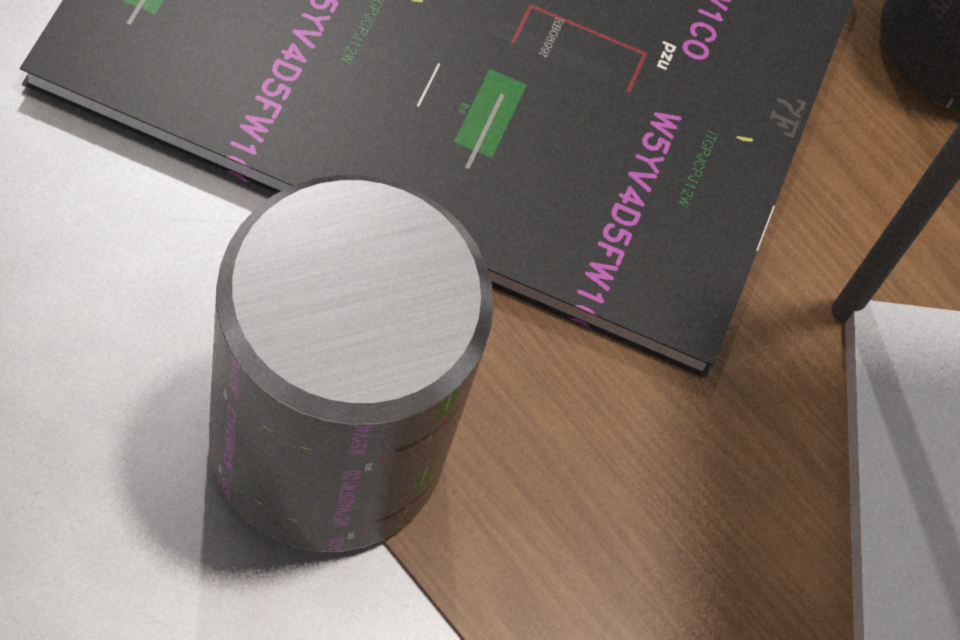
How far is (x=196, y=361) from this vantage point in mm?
615

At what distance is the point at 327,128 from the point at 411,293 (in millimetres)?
149

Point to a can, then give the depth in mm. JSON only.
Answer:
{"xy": [343, 358], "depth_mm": 500}

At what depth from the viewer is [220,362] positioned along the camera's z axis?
1.706 ft

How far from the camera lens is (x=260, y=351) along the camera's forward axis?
19.57 inches

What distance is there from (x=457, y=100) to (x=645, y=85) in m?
0.067

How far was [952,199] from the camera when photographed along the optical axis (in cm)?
68.2

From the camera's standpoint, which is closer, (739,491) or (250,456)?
(250,456)

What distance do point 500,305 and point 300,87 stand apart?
101mm

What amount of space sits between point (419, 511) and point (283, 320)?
0.380ft

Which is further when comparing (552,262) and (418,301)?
(552,262)

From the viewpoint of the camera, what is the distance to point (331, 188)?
52.1cm

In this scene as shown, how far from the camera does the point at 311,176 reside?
0.636 m

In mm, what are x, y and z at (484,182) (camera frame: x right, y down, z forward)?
(2, -46, 644)

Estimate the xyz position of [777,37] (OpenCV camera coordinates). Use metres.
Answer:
(0.106, -0.101, 0.688)

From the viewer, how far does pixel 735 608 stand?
1.978 feet

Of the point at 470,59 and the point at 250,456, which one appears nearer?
the point at 250,456

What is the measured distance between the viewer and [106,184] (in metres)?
0.638
